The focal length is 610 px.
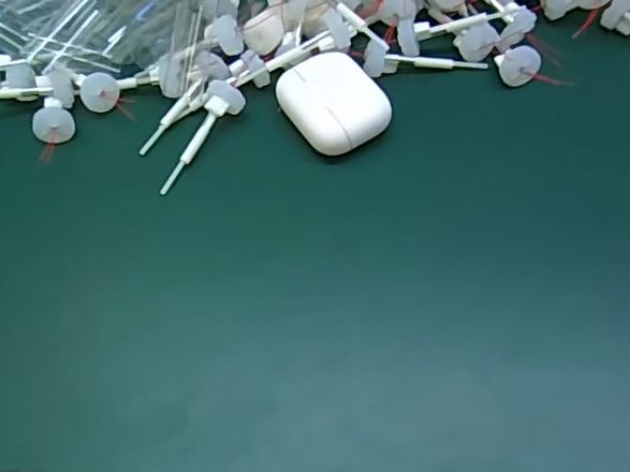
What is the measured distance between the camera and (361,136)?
31.0 cm

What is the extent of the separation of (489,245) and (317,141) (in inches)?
4.21

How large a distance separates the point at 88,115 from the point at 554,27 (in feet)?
0.892

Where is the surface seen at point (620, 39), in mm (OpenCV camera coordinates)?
(173, -112, 345)

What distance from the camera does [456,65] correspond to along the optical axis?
0.339m

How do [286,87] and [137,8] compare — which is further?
[137,8]

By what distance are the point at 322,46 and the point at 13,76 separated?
0.580 feet

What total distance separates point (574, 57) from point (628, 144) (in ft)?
0.221

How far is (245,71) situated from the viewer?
338 mm

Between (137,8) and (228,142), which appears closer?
(228,142)

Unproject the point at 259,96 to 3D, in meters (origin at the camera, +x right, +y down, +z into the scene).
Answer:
(-0.031, -0.079, 0.342)

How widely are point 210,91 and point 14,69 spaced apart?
12.1 centimetres

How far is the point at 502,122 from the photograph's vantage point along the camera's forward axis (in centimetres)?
32.9

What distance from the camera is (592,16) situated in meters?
0.334

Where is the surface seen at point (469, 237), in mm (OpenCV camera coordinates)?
(82, 1, 323)

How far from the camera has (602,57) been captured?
13.54 inches

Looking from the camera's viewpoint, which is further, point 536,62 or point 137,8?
point 137,8

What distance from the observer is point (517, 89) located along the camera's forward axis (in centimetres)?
33.3

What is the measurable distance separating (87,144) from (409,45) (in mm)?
187

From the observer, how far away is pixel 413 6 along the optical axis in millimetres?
342

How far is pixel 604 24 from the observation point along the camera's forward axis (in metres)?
0.343
